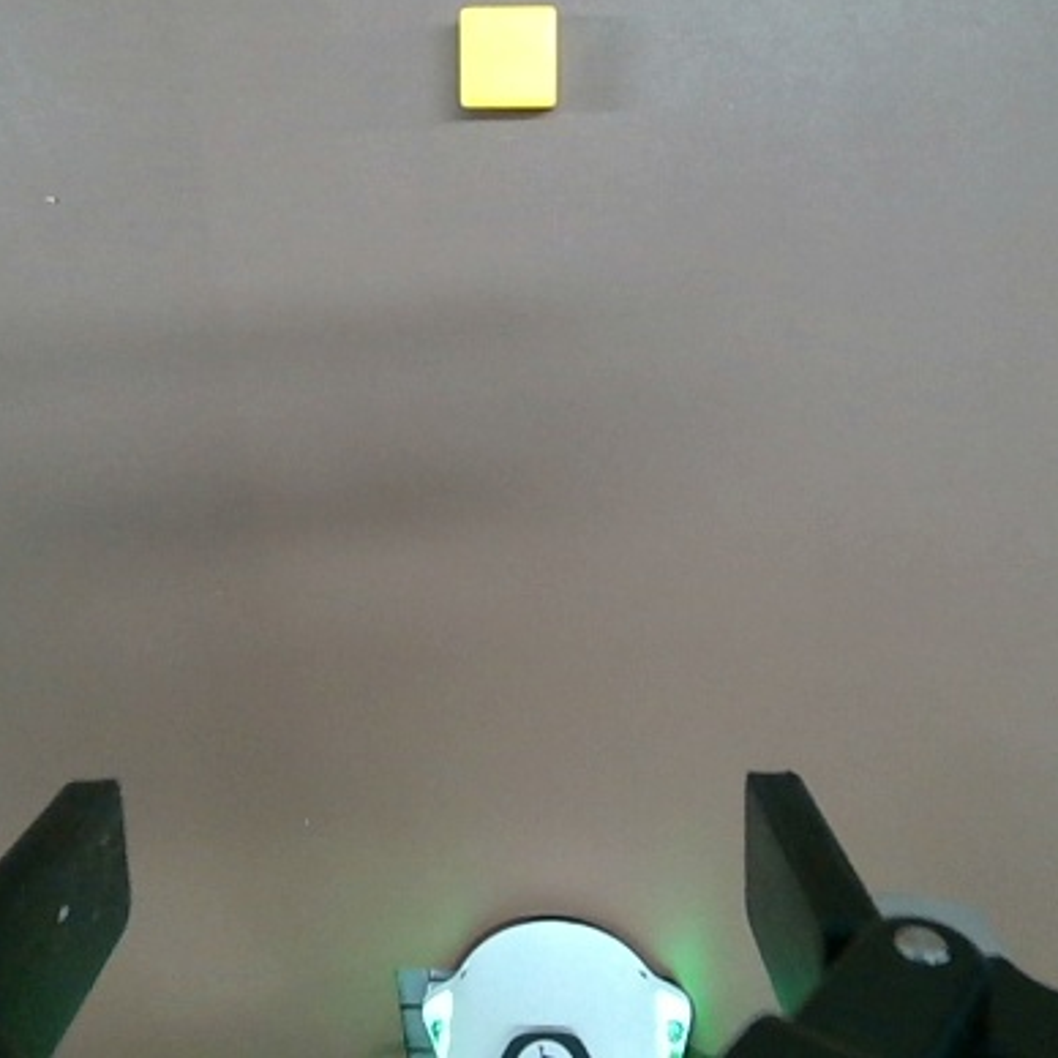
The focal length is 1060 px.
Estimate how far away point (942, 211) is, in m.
0.59
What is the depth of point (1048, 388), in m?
0.61
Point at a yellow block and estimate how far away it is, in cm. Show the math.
Position in the image: (508, 42)
Edges: (508, 6), (508, 107)
Size in pixels = 107 - 6 = 101 px
Physical size ≈ 5.1 cm
Depth = focal length * physical size / size in pixels = 1060 * 5.1 / 101 = 53.5 cm
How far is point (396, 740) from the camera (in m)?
0.70
